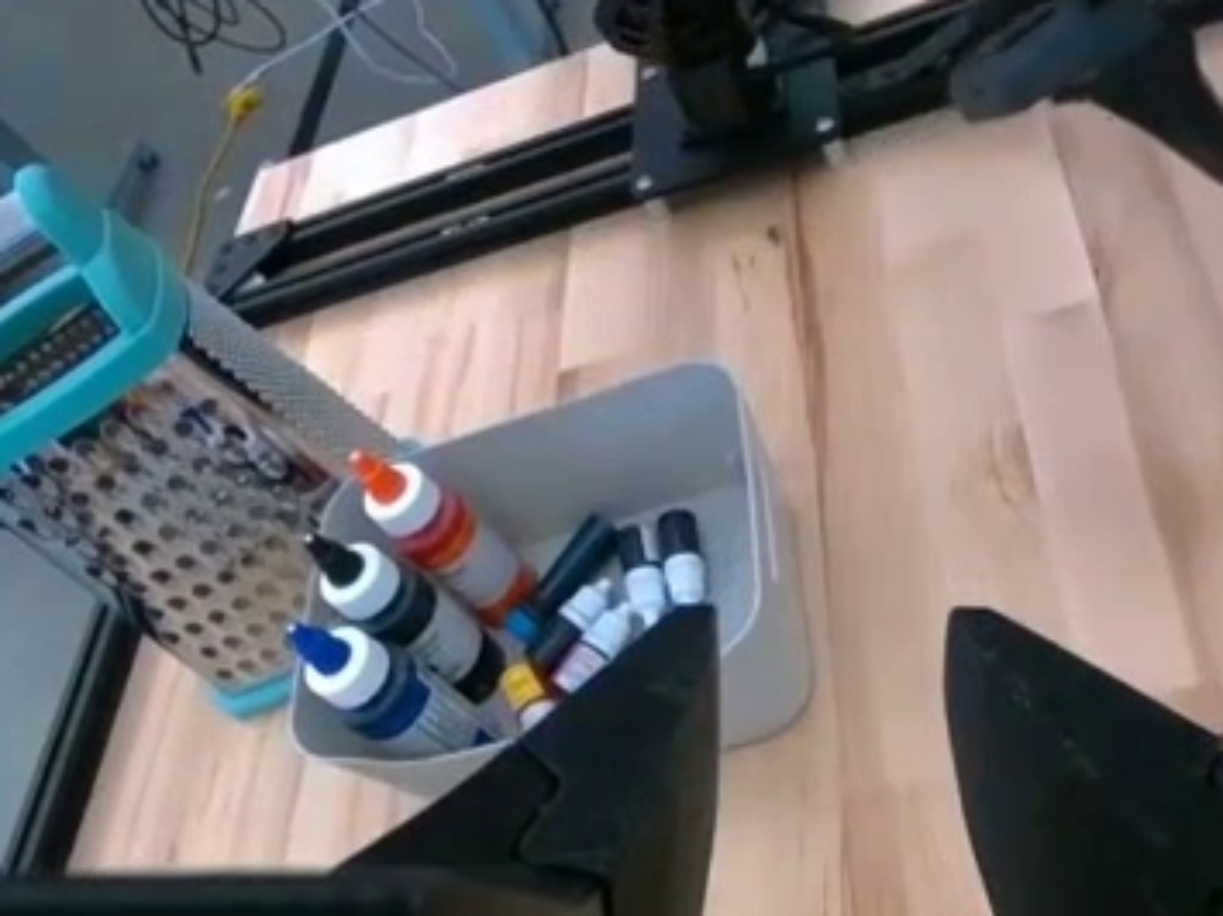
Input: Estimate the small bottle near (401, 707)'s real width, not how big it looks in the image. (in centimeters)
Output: 3.2
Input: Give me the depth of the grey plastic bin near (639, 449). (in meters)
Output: 0.487
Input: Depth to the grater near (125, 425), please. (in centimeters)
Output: 43.3
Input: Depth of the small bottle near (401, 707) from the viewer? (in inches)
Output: 16.7
